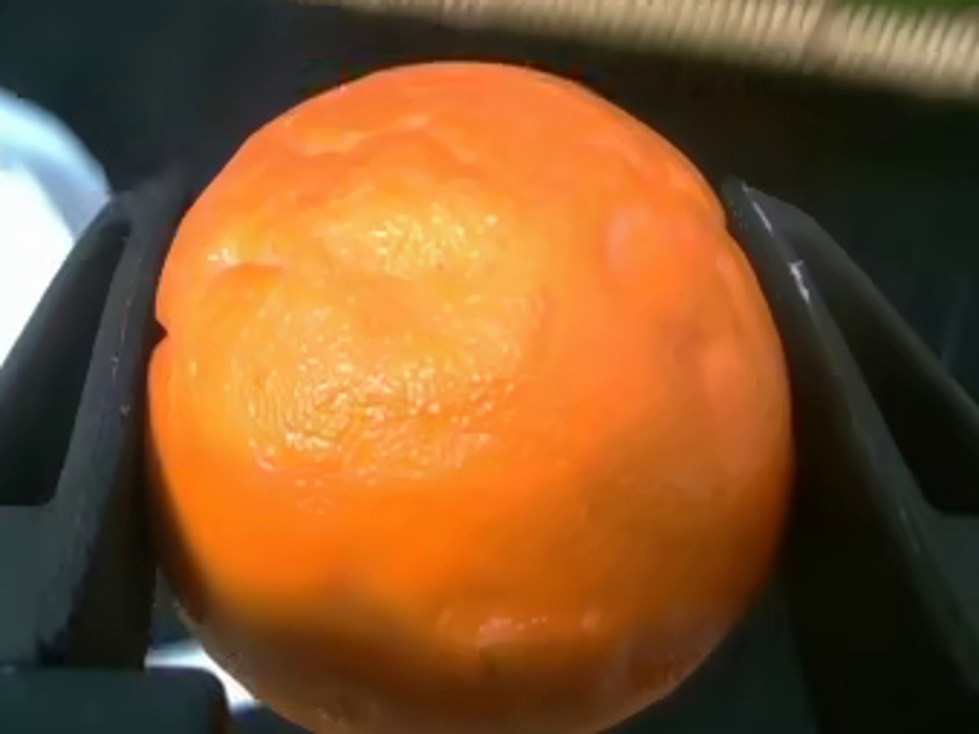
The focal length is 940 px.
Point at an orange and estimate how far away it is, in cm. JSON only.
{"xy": [475, 397], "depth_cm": 7.6}
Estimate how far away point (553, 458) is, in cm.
7.5
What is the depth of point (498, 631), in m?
0.076
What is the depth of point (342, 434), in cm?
7.6
